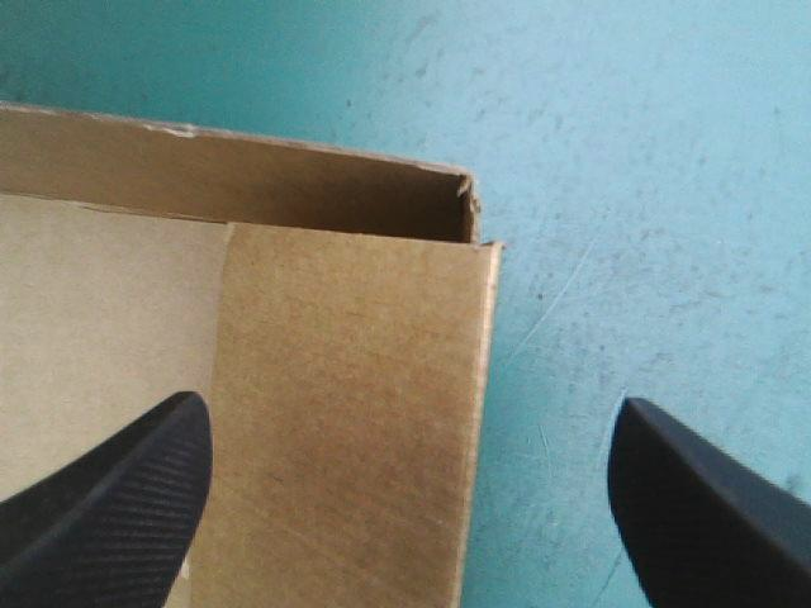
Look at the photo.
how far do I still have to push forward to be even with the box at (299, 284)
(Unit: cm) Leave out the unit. 5.6
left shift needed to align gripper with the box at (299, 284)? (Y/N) Y
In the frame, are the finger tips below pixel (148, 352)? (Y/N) Y
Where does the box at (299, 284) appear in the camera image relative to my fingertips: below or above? above
